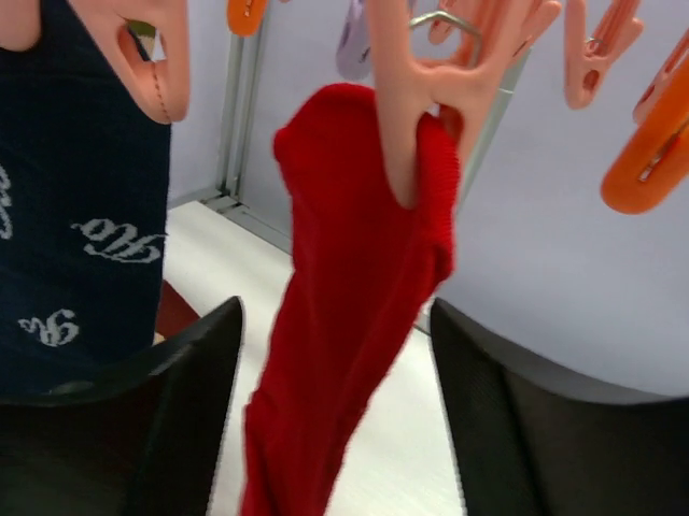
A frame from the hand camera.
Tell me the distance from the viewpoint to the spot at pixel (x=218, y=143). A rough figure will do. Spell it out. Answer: fifty-eight centimetres
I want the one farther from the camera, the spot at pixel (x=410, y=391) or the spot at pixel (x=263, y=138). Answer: the spot at pixel (x=263, y=138)
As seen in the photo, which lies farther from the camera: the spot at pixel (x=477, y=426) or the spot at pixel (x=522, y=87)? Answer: the spot at pixel (x=522, y=87)
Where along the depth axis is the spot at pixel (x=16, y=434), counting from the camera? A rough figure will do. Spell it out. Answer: five centimetres
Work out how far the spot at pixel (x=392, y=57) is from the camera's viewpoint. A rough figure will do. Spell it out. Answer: nine centimetres
